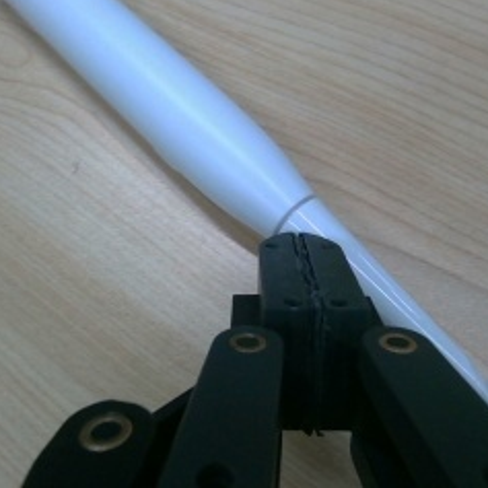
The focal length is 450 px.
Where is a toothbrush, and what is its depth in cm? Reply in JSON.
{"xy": [202, 134], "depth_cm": 10.3}
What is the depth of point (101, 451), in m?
0.052
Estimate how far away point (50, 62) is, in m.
0.153
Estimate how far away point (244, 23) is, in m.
0.152
